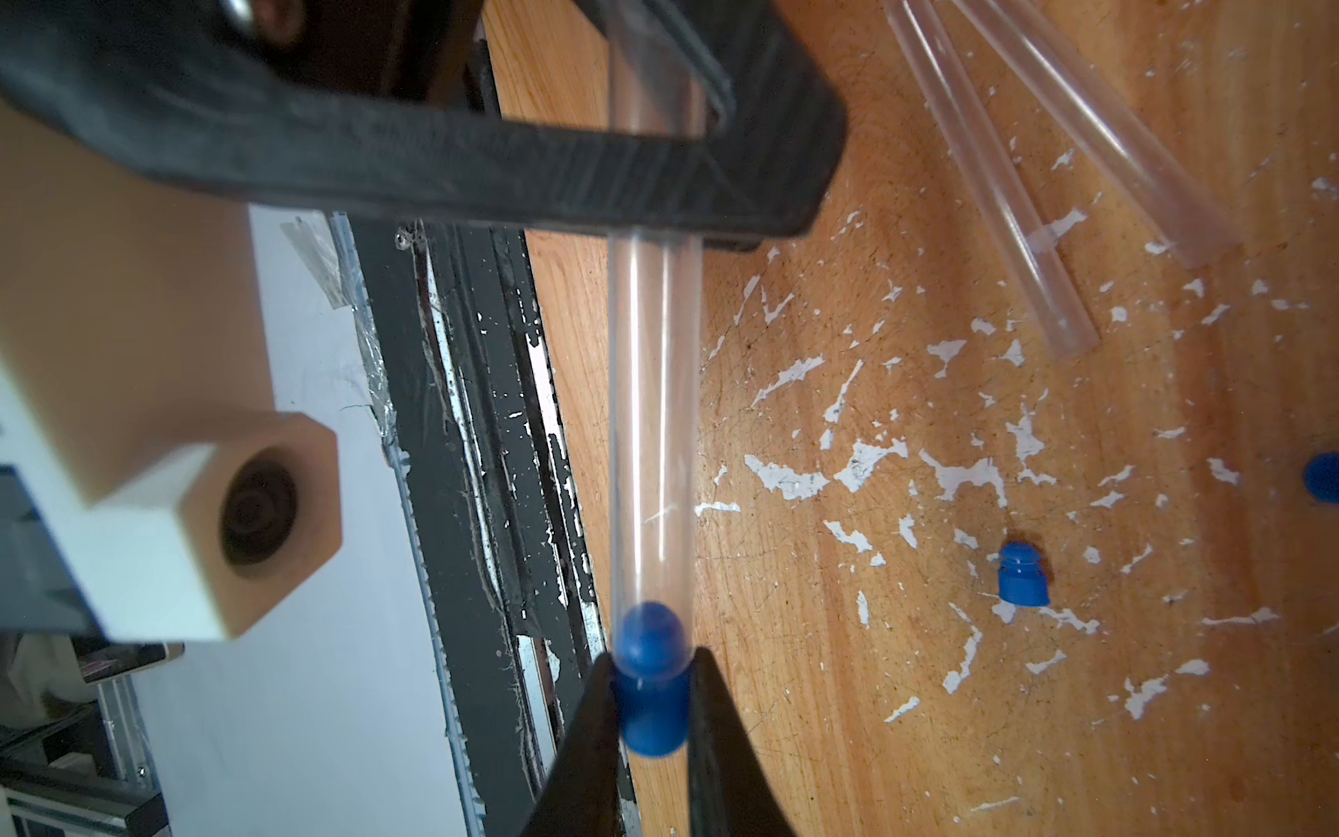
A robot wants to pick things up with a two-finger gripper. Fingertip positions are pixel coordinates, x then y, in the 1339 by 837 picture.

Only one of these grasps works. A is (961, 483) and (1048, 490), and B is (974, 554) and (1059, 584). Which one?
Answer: B

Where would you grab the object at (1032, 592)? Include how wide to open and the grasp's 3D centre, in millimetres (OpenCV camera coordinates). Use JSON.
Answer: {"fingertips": [[966, 559], [1068, 573]], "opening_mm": 36, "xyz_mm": [150, 61, 194]}

